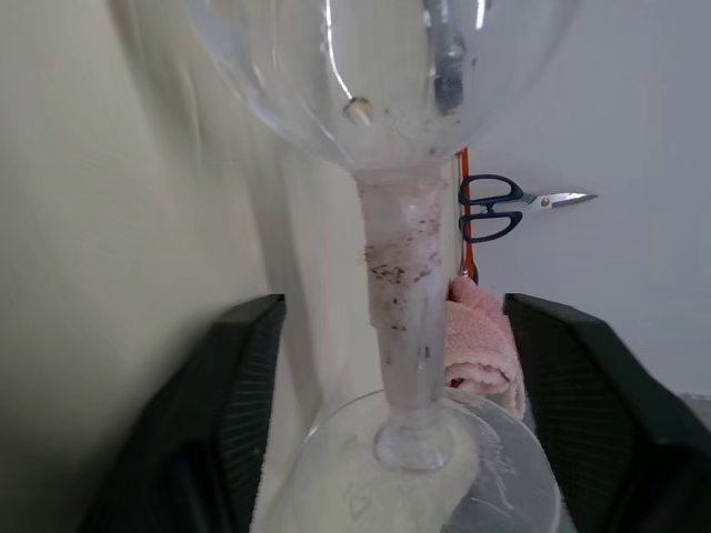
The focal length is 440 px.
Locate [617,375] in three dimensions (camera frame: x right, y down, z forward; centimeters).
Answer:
(4.1, 1.6, 6.6)

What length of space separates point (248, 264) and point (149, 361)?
3.7 cm

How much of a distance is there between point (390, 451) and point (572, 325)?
0.06 m

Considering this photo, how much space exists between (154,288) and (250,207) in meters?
0.04

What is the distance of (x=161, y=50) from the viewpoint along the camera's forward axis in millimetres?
78

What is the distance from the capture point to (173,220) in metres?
0.08

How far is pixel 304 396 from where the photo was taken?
13.1cm

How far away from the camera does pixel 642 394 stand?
6.3cm

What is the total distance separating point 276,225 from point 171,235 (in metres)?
0.04

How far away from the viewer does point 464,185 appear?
58.9 cm

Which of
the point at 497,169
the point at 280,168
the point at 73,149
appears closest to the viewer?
the point at 73,149

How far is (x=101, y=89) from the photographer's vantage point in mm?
67

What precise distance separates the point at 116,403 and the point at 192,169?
44mm

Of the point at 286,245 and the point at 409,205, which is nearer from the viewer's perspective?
the point at 409,205

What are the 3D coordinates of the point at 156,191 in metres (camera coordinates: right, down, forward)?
(-0.033, -0.013, 0.076)

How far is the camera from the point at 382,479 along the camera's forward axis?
0.11 metres

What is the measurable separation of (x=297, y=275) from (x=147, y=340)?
6.0 cm

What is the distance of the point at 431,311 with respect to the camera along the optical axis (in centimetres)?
8.7

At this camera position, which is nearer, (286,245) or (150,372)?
(150,372)

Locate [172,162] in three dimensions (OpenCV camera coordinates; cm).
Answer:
(-3.2, -1.9, 8.0)

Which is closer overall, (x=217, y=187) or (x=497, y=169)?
(x=217, y=187)

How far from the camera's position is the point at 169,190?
0.08 meters

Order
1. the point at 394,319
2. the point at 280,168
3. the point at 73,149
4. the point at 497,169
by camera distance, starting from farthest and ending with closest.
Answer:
the point at 497,169 > the point at 280,168 > the point at 394,319 > the point at 73,149
